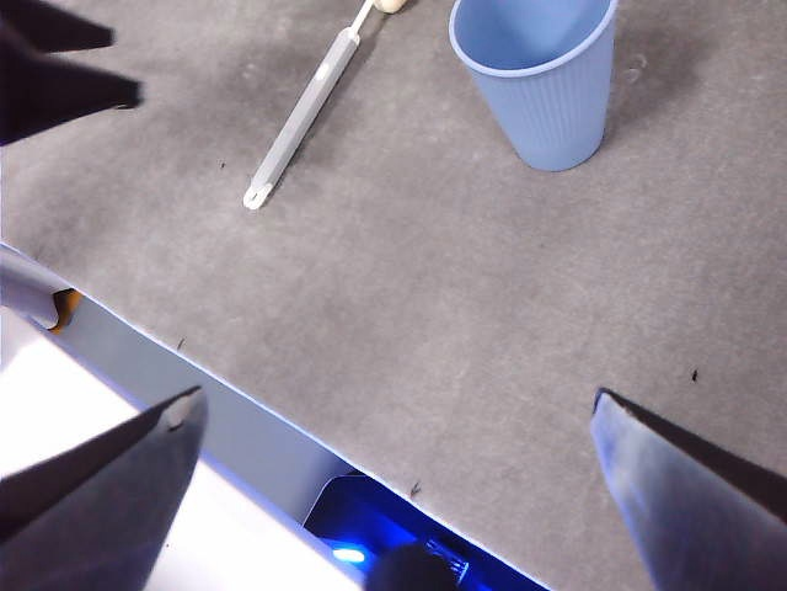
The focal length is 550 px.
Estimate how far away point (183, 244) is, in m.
0.467
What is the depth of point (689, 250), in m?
0.310
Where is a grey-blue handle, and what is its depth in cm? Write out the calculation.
Position in the image: (340, 54)
Endpoints: (248, 207), (353, 31)
Size in the image = sqrt((353 - 248)^2 + (207 - 31)^2) = 205 px
Real size ≈ 17.0 cm
Distance from the camera = focal length * real size / size in the image = 550 * 17.0 / 205 = 45.6 cm
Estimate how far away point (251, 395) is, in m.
0.388
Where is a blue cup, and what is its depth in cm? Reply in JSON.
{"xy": [545, 99], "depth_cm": 28.1}
